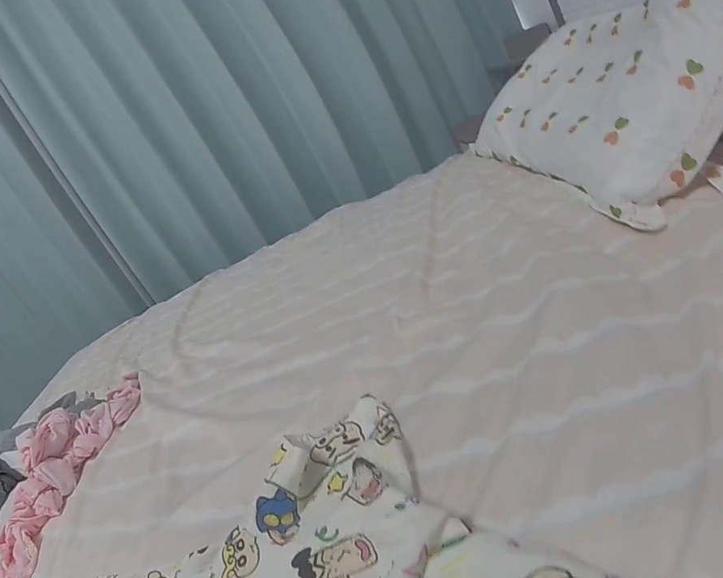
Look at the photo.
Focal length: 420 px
1. What's the camera depth reading for the spot at pixel <125, 313> (feet)?
5.3ft
2. Looking at this photo, what's the depth of the spot at pixel <319, 250> (feet)?
3.1ft
3. What is the distance between the spot at pixel <319, 250> and the spot at pixel <159, 254>, measured point to point (feet)?
3.0ft
4. dist the spot at pixel <125, 313> to the spot at pixel <236, 105> (feet)?
3.1ft
5. Let me know the depth of the spot at pixel <236, 105>. (Unit: feet)
4.4ft
6. What is the depth value of the spot at pixel <375, 430> (feet)?
1.1ft
7. Identify whichever of the spot at pixel <488, 166> and the spot at pixel <159, 254> lies farther from the camera.
the spot at pixel <159, 254>
